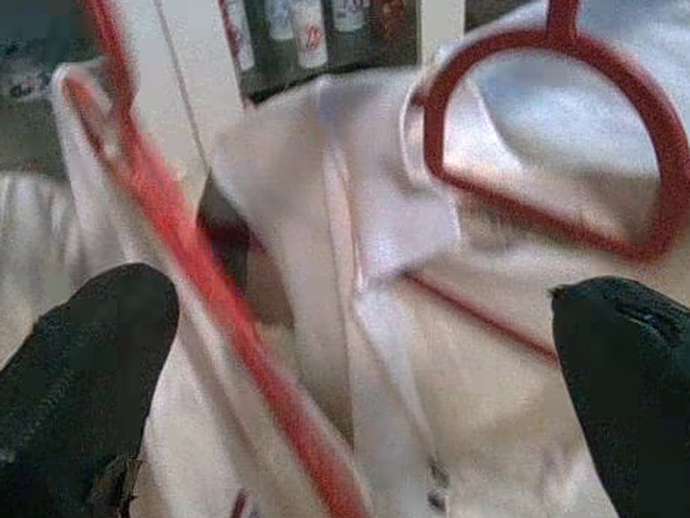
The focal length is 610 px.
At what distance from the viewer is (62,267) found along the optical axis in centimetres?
23.8

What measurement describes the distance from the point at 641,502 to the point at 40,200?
23.1 centimetres

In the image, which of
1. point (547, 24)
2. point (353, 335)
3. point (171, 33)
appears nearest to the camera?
point (547, 24)

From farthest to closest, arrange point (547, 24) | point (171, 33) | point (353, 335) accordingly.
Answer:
point (171, 33) → point (353, 335) → point (547, 24)

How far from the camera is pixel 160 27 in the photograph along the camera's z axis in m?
0.625

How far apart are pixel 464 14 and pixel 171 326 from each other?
780 millimetres

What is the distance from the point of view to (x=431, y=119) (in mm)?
205

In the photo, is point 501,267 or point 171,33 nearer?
point 501,267

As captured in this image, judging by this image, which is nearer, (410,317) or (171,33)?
(410,317)

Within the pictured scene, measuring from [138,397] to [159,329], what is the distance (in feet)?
0.040

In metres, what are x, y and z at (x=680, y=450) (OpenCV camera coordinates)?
(0.038, 0.022, 0.071)

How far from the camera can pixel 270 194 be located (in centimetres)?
25.3

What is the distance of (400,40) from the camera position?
806 millimetres

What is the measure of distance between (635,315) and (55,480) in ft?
0.243

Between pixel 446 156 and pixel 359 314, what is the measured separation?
0.066 m

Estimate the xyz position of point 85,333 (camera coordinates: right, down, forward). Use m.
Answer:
(-0.032, 0.009, 0.073)

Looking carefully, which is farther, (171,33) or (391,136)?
(171,33)

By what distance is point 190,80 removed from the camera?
0.678 metres

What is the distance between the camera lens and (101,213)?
239 millimetres

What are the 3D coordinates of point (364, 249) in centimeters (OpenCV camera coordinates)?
(0.7, -0.3, 23.2)

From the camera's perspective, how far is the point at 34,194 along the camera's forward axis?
23.6cm

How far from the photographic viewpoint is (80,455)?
67 millimetres

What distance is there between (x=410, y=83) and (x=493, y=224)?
5.7cm
